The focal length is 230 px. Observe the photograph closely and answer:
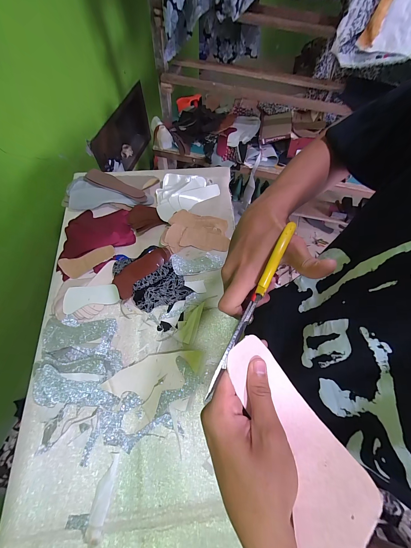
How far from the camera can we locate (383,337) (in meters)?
0.199

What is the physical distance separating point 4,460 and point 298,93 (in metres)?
2.237

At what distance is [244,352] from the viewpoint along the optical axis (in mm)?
216

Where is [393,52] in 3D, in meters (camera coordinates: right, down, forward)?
(0.613, -0.719, 0.735)

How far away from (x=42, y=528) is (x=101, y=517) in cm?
11.7

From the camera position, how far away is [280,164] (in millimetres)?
1123

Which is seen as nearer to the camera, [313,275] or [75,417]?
[313,275]

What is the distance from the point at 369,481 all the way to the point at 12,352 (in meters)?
1.366

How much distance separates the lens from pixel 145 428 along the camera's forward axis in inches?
21.48

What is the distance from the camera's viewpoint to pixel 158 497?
0.496 meters

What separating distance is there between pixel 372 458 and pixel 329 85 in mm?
1378

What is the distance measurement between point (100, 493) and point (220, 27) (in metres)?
1.442

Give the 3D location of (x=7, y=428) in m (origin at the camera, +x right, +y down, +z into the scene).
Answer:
(-0.985, 0.768, 1.125)

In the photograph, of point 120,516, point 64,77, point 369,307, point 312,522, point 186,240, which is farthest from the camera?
point 64,77

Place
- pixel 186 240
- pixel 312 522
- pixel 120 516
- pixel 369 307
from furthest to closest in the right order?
1. pixel 186 240
2. pixel 120 516
3. pixel 369 307
4. pixel 312 522

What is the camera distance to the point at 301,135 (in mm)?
1105

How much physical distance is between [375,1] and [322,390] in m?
1.053

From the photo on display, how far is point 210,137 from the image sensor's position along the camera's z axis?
3.651 feet

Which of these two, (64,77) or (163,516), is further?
(64,77)

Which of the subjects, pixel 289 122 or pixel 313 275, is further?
pixel 289 122

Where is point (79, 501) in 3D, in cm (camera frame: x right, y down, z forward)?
(-27.3, 49.2, 48.8)

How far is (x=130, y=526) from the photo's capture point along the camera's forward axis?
47.3 centimetres

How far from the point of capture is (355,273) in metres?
0.244
